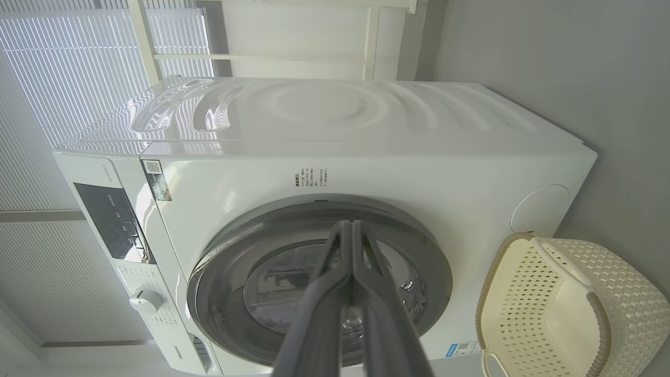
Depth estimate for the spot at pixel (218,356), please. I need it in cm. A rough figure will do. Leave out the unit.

69

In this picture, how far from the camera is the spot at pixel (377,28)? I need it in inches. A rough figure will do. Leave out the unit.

49

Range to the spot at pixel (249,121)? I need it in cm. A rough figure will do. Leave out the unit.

54

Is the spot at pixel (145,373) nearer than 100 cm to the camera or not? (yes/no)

No

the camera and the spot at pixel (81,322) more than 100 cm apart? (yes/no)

Yes

